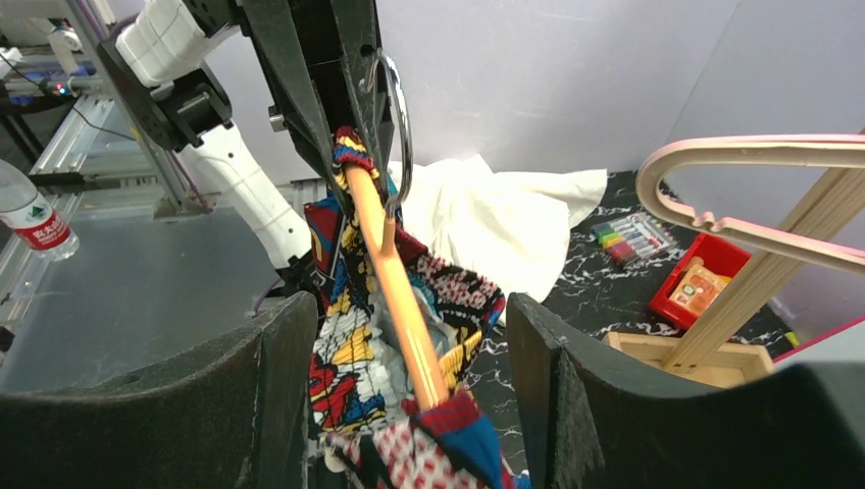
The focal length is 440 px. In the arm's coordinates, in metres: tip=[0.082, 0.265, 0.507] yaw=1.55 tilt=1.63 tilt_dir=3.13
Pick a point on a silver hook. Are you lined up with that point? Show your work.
Silver hook: at (379, 55)
Where the gripper would land if lowered straight down: (410, 325)
Gap right in the image ~ -0.021 m
Gap up in the image ~ 0.165 m
Image right, in the arm's axes = (cos(yaw), sin(yaw)) = (cos(1.55), sin(1.55)) = (0.021, 1.000)
Image up, in the arm's axes = (-sin(yaw), cos(yaw)) = (-1.000, 0.021)
Move = gap right * image right + gap up * image up = -0.021 * (0.021, 1.000) + 0.165 * (-1.000, 0.021) = (-0.165, -0.018) m
Goal = tip + move = (0.082, 0.265) + (-0.165, -0.018) = (-0.083, 0.247) m
Length of the move = sqrt((-0.165)**2 + (-0.018)**2) = 0.166 m
Lined up (within 0.02 m)? 0.166 >= 0.02, so no
